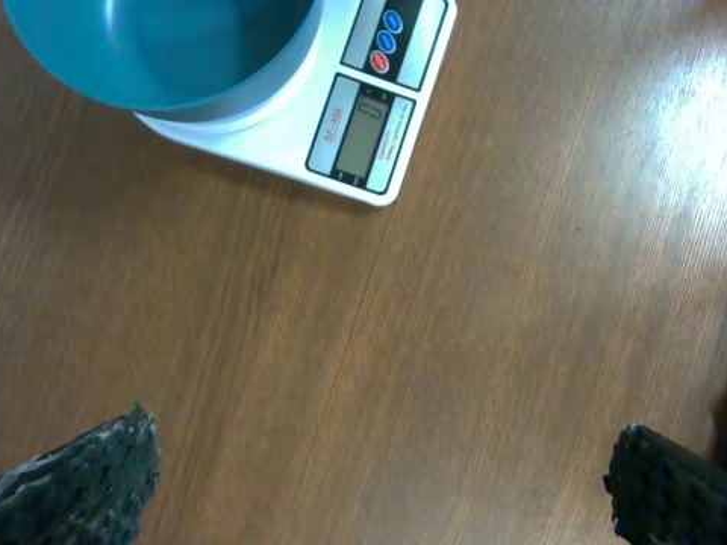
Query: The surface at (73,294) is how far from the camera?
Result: 34.9 centimeters
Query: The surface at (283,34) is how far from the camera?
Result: 30.3 centimeters
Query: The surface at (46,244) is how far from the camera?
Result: 35.3 centimeters
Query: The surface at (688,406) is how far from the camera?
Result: 31.1 centimeters
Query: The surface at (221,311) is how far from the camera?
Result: 33.9 centimeters
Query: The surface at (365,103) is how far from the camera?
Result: 32.3 centimeters
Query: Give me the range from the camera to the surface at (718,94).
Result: 32.5 centimeters
